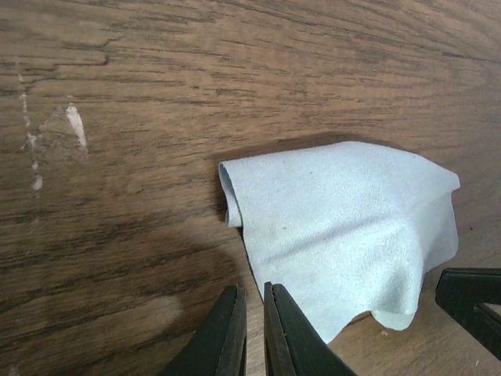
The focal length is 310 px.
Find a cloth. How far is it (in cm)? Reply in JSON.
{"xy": [347, 222], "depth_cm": 11.3}
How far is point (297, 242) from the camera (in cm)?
10.8
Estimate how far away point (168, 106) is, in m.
0.093
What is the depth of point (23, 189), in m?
0.075
